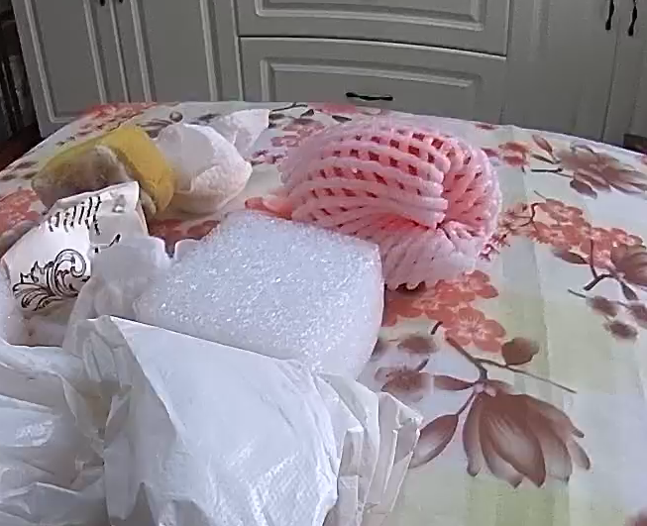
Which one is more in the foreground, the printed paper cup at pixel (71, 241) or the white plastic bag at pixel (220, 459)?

white plastic bag

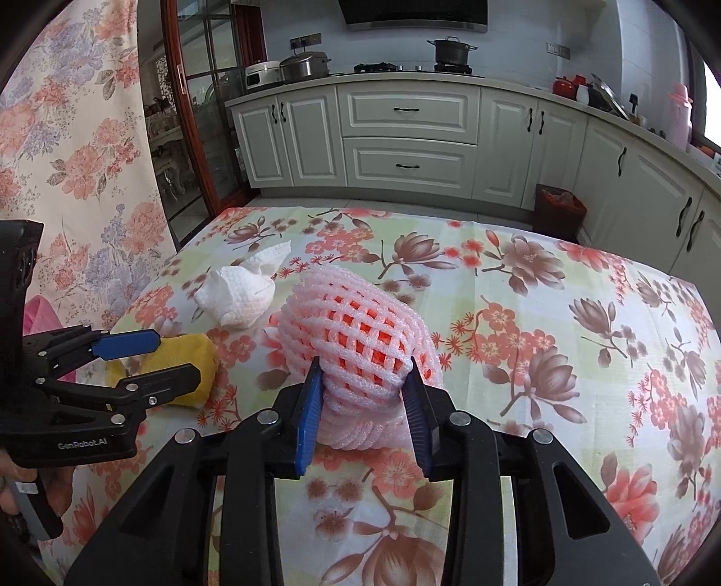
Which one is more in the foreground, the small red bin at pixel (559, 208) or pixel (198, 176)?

small red bin at pixel (559, 208)

